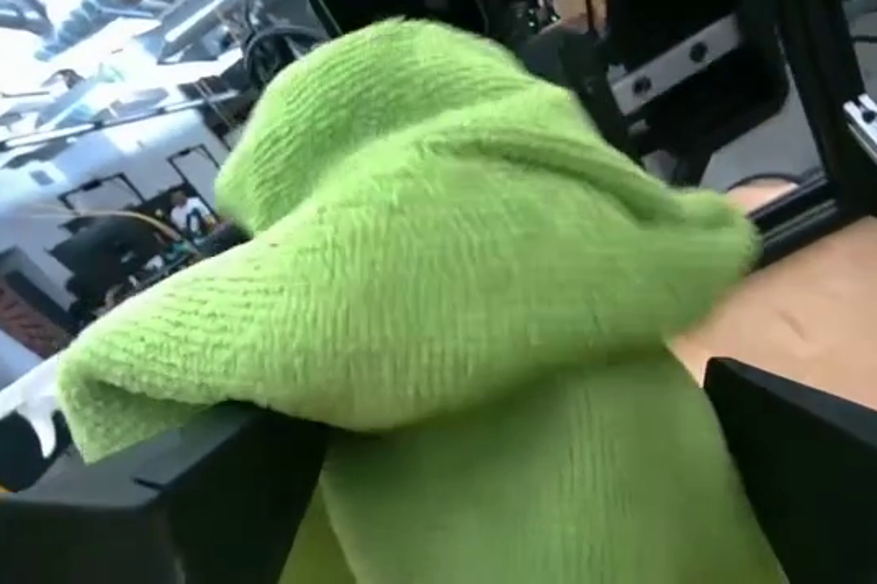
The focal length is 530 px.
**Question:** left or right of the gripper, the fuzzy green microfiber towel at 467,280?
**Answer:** Left

